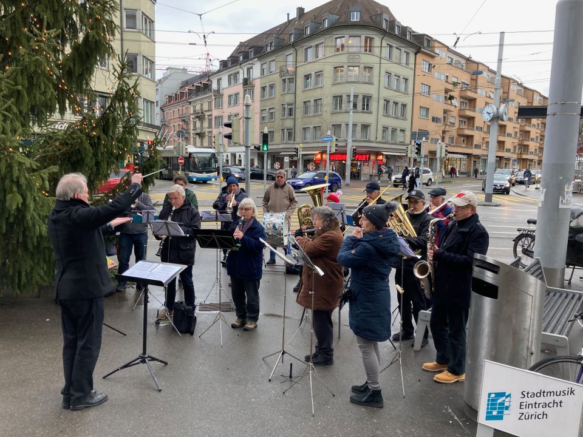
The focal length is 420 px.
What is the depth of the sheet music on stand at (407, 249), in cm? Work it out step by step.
Edge pixels: (397, 236), (417, 258)
True span ~ 31.6 cm
Apparent span = sqrt((417 - 397)**2 + (258 - 236)**2) = 30 px
Depth = focal length * true span / apparent span = 420 * 31.6 / 30 = 442.4 cm
